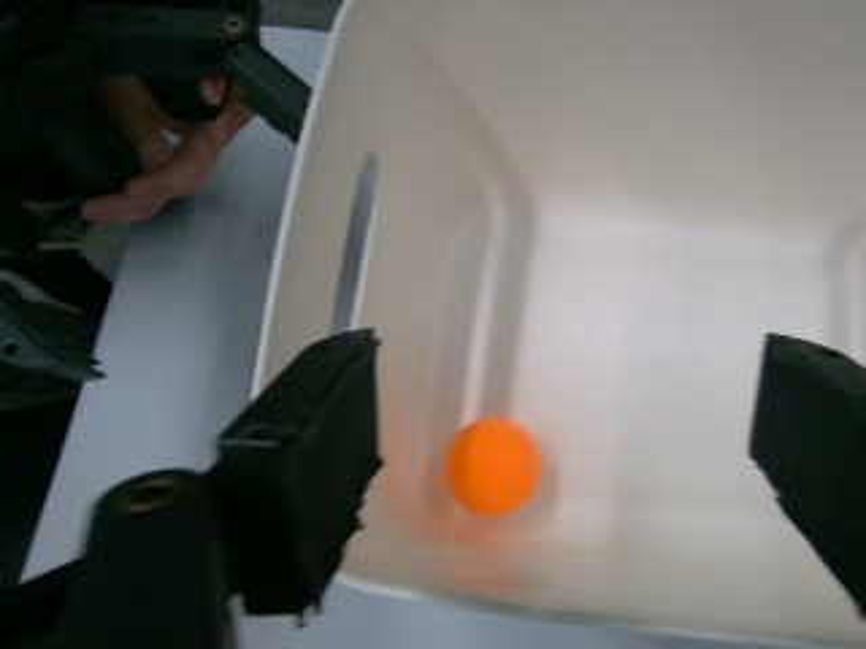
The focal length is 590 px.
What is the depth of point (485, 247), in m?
0.303
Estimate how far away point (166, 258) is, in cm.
30.1
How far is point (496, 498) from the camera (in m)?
0.244
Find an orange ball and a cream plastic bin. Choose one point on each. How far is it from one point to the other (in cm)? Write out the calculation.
Orange ball: pixel (491, 458), depth: about 24.4 cm
Cream plastic bin: pixel (618, 182), depth: about 28.9 cm
Offset across the image: about 13.9 cm
Depth offset = 28.9 - 24.4 = 4.5 cm
Distance = sqrt(offset across the image^2 + depth offset^2) = sqrt(13.9^2 + 4.5^2) = 14.6 cm
